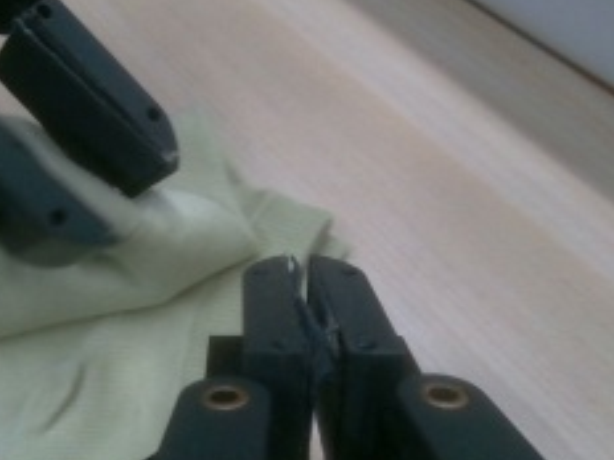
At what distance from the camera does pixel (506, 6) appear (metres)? 0.198 m.
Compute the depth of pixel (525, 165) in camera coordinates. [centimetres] 17.5 cm.
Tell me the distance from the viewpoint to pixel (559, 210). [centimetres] 16.6 cm.
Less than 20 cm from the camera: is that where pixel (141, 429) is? Yes.
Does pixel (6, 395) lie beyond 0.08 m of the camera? Yes.
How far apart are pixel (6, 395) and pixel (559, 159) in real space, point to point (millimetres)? 167 mm.
